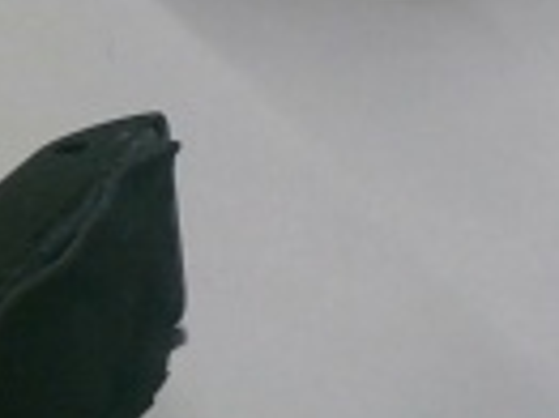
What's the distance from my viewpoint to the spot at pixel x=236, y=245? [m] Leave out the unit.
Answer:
0.183
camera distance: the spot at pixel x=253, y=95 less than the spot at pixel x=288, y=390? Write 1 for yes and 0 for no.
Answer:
0
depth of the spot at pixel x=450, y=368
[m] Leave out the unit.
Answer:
0.176
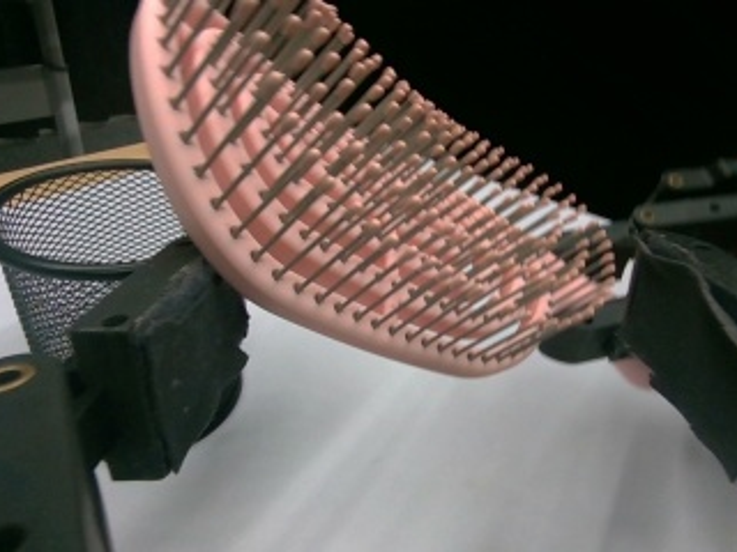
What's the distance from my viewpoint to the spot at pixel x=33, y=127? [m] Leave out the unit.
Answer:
1.956
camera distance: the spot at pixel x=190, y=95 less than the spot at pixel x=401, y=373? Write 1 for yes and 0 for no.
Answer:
1
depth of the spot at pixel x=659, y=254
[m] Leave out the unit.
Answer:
0.087
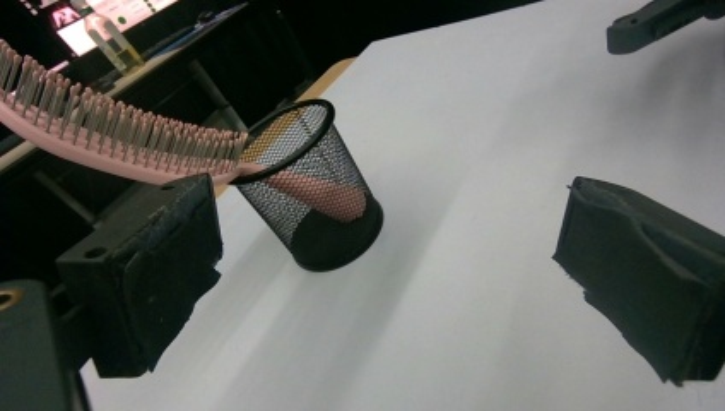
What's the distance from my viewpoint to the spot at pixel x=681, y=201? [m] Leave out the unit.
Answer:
0.205
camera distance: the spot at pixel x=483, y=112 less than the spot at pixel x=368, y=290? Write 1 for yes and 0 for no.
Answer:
0
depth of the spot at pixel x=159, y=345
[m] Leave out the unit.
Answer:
0.071
